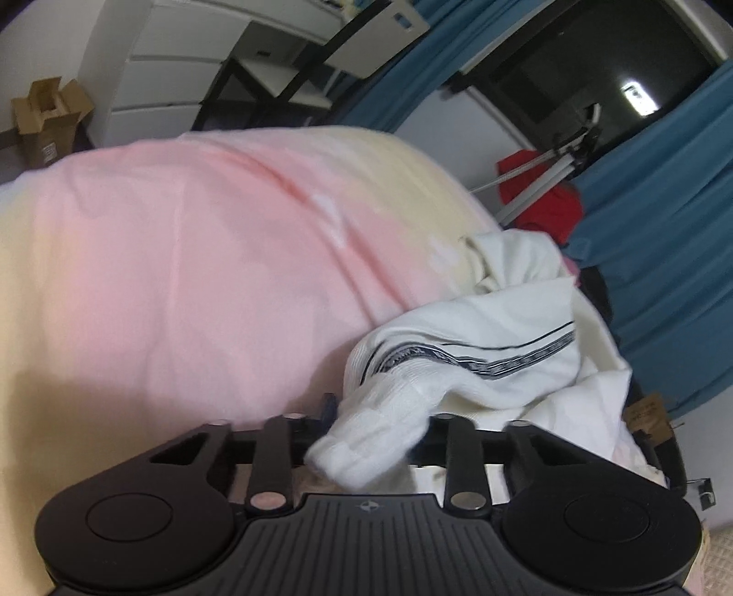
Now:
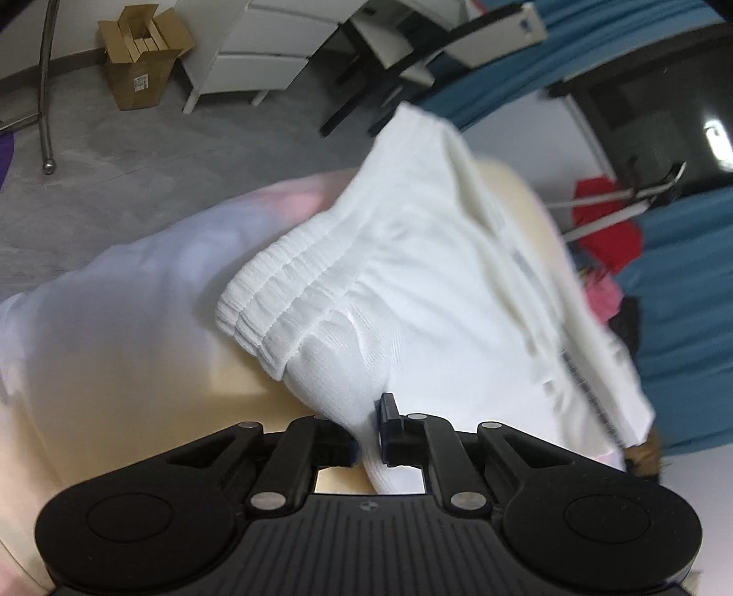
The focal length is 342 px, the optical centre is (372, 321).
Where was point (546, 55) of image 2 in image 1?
[441, 51]
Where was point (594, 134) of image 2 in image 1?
[507, 116]
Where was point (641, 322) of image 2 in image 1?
[603, 289]
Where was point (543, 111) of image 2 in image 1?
[451, 107]
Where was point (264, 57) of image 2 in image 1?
[157, 110]
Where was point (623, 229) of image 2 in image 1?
[556, 196]
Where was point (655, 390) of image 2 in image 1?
[639, 355]
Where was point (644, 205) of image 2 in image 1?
[568, 159]
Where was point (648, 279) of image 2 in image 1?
[599, 243]
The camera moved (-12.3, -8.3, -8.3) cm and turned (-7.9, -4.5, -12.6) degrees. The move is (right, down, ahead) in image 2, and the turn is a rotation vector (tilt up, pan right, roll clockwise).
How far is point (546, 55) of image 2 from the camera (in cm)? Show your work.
In image 1: (441, 51)
Lens distortion: too large to triangulate
Depth ≈ 117.1 cm
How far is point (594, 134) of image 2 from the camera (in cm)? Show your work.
In image 1: (507, 116)
Lens distortion: too large to triangulate
Depth ≈ 135.0 cm
